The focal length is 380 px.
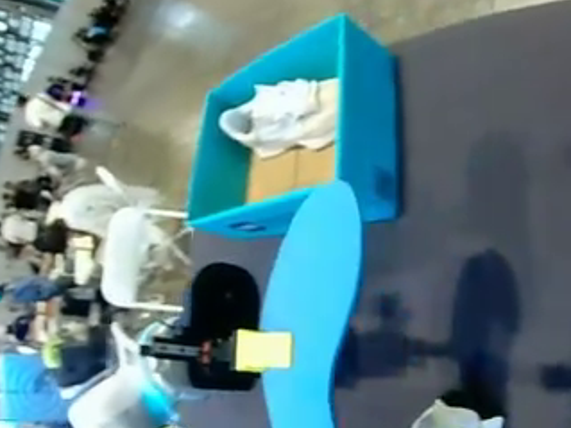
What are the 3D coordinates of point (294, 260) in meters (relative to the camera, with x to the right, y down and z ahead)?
(0.006, 0.031, 0.254)

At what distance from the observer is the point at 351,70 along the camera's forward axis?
50.5 cm

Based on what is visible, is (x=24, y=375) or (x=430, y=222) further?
(x=24, y=375)

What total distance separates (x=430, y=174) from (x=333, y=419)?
1.351 ft

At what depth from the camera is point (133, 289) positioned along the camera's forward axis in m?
1.566

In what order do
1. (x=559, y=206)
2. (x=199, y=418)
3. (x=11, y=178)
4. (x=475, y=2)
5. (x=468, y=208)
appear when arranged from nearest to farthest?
(x=559, y=206), (x=468, y=208), (x=199, y=418), (x=475, y=2), (x=11, y=178)

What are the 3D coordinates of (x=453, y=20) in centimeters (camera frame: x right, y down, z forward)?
(72.6, -93.7, 145.6)

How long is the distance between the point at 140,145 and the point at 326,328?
3986 mm

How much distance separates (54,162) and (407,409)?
656.9 centimetres

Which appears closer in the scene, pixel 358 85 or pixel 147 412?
pixel 147 412

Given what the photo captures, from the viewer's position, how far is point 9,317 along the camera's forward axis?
4.420 metres

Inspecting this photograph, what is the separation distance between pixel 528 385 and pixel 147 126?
13.162 feet

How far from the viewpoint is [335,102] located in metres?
0.595

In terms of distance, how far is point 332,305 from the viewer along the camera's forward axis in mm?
208

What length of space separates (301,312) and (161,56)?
464.0cm

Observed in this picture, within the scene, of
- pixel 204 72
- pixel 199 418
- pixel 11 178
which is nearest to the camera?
pixel 199 418

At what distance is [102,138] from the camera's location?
4.994 metres

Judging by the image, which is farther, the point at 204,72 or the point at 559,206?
the point at 204,72

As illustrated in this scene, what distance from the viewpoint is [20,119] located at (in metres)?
5.482

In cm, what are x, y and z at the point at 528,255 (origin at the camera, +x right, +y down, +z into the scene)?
(28.8, 3.6, 38.0)

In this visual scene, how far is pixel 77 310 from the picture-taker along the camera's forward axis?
3.397 meters

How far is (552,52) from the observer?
40.7 centimetres

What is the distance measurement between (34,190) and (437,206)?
6.669 meters
